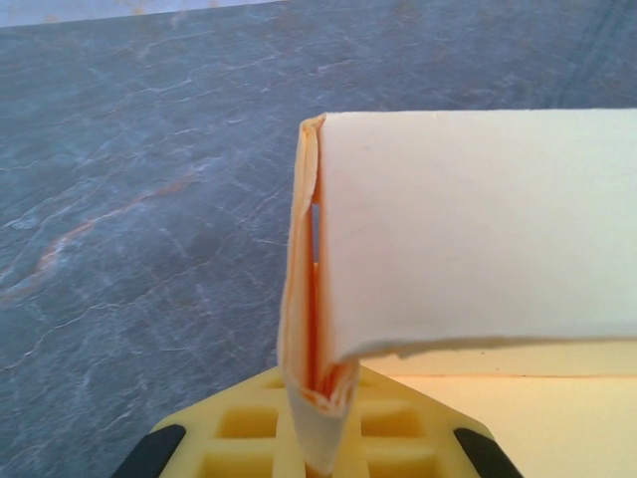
closest to cam between the point at 172,125 and the point at 37,40? The point at 172,125.
I'm wondering how far the point at 249,217 is from the point at 237,397. I need it in millimetres. Around 121 millimetres.
Estimate the real-world distance between the point at 37,40 and the point at 102,235. I need it in millimetres. Around 239 millimetres.
